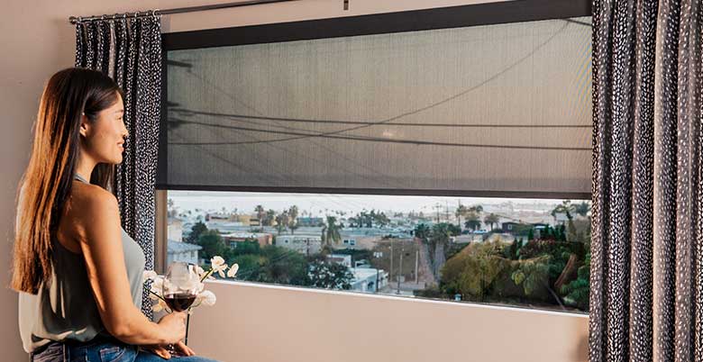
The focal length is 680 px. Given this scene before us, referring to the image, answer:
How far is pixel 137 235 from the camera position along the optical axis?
3.65 metres

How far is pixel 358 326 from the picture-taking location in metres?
3.28

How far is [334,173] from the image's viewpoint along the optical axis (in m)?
3.35

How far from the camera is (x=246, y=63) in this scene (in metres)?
3.56

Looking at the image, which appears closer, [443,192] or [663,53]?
[663,53]

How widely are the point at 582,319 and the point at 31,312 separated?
2168 millimetres

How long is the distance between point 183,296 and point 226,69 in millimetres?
1882

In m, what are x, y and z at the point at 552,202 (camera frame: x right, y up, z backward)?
(0.90, -0.09, -3.04)

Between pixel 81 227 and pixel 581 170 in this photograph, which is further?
pixel 581 170

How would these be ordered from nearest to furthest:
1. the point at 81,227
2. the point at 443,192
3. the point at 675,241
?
the point at 81,227 < the point at 675,241 < the point at 443,192

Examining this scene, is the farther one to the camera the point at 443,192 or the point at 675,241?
the point at 443,192

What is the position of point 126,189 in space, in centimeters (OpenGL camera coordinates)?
(-122, -5, -370)

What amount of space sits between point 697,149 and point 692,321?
65 centimetres

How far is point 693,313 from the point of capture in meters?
2.56

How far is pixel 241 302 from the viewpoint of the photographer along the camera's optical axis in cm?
356

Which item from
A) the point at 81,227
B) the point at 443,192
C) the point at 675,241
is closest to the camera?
the point at 81,227

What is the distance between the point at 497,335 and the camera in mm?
3016

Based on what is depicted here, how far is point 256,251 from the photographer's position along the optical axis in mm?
3691

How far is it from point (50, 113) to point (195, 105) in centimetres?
205

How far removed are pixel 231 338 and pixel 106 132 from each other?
206cm

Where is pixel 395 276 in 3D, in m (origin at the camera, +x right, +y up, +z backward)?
(0.22, -0.47, -3.36)

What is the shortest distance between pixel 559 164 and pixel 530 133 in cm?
18

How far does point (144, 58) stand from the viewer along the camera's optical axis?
3.65 meters
